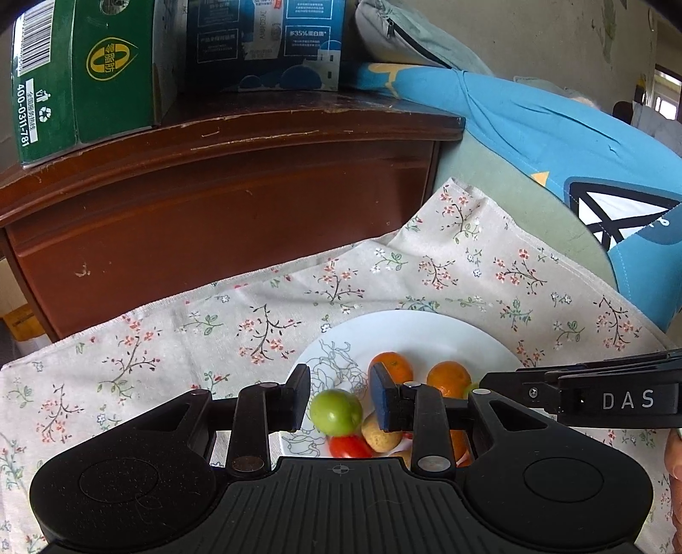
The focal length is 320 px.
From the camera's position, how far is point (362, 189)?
313 millimetres

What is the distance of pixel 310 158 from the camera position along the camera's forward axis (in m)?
0.259

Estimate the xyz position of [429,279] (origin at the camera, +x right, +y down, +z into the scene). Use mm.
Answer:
(96, -16, 339)

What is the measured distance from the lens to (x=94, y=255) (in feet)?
0.658

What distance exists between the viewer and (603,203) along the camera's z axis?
19.9 cm

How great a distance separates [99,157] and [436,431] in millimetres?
236

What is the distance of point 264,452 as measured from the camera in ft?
0.213

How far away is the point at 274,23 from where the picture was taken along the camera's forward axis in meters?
0.319

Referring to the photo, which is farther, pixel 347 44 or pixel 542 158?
pixel 347 44

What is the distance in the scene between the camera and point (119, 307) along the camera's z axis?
24.0cm

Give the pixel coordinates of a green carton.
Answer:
[85,77]

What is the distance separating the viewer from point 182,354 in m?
0.232

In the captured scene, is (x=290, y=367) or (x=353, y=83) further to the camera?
(x=353, y=83)

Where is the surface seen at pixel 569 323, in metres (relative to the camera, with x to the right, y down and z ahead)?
(0.228, 0.029, 0.258)

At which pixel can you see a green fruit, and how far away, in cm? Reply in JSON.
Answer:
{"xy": [336, 411], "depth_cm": 16.8}

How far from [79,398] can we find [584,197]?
1.528ft

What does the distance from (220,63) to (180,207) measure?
300 mm

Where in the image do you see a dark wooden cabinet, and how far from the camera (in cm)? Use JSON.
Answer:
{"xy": [213, 205], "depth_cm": 23.9}

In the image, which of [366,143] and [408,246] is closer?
[366,143]

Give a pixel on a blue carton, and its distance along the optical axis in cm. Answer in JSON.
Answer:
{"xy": [264, 43], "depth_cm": 33.9}

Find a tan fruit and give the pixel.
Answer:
(380, 433)

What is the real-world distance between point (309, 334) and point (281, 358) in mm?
32

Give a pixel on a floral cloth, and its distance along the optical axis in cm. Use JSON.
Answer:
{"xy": [171, 341], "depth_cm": 23.7}
